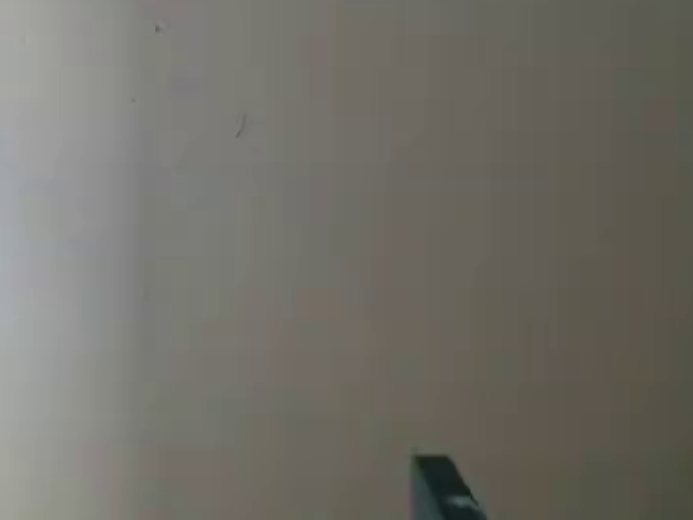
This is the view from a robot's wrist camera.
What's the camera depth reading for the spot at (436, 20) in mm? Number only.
581
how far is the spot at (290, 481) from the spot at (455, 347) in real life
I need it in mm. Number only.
174
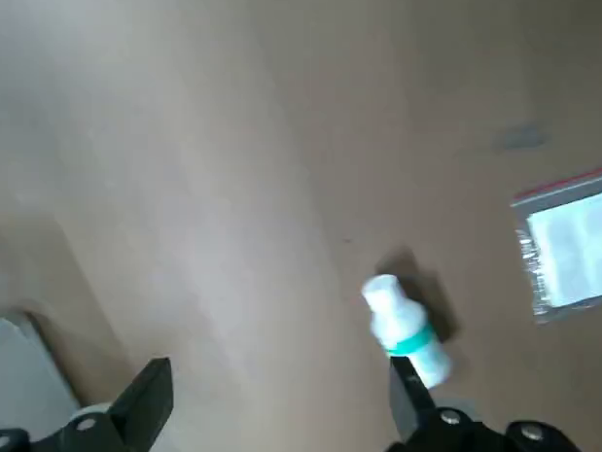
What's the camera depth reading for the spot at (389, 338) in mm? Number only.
313
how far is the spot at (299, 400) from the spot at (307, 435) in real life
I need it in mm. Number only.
48
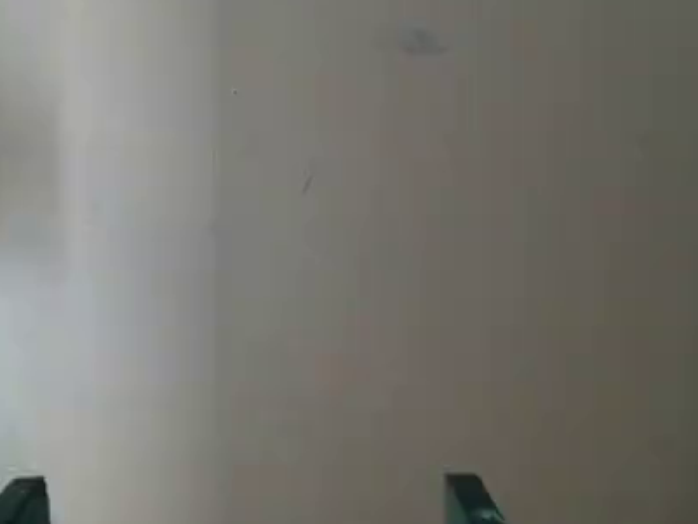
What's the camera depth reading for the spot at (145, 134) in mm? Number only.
572
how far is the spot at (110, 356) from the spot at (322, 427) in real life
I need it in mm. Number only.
205
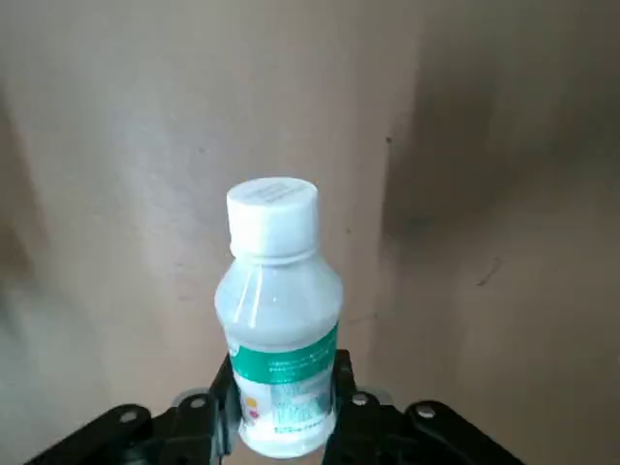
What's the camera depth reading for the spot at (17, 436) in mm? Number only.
378
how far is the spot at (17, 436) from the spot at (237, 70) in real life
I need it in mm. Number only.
431
